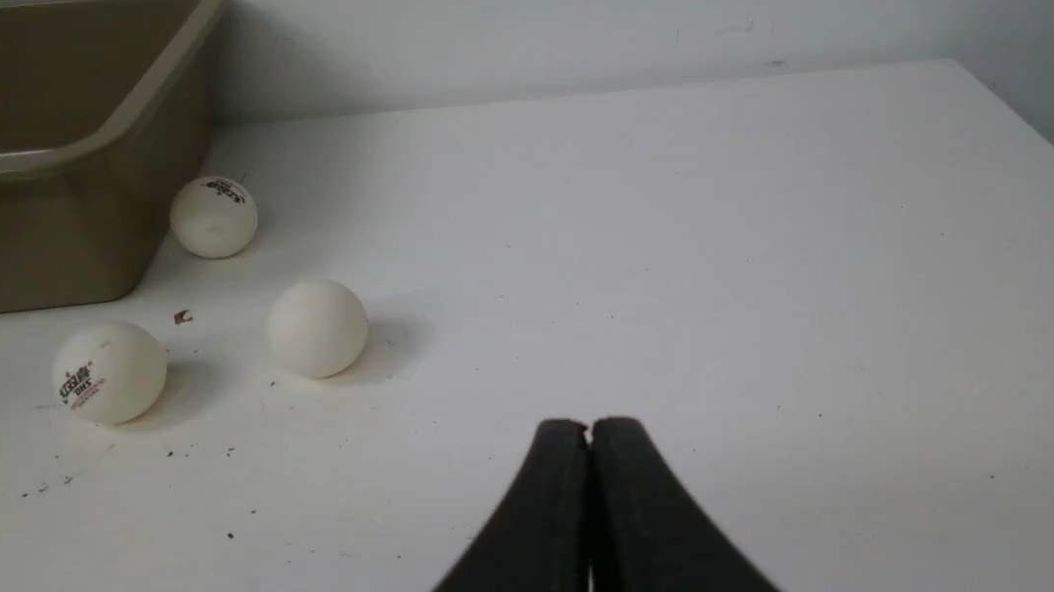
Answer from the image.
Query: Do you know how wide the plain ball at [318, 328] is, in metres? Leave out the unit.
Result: 0.038
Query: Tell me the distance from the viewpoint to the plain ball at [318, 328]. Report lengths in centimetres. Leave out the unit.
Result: 34.4
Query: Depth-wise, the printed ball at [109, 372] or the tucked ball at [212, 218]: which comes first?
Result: printed ball
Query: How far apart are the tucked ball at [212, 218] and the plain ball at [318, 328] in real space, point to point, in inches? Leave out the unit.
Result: 4.4
